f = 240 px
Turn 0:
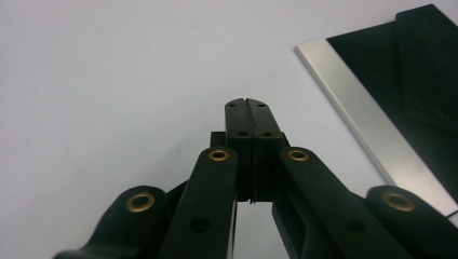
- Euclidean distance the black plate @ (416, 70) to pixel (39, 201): 30.4 centimeters.
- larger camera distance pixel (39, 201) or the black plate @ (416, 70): The black plate @ (416, 70).
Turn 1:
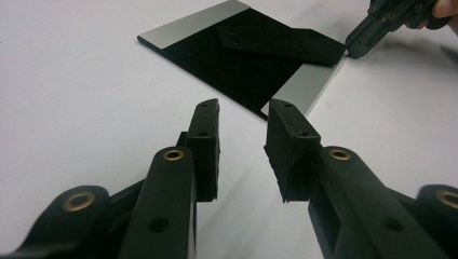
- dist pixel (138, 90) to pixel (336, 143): 15.2 centimeters.
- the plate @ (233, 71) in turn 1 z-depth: 20.6 centimeters.
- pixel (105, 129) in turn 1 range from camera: 14.3 centimeters.
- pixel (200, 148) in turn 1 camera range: 7.9 centimeters.
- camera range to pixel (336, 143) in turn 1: 17.7 centimeters.
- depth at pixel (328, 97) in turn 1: 21.4 centimeters.
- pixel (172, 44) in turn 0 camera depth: 20.2 centimeters.
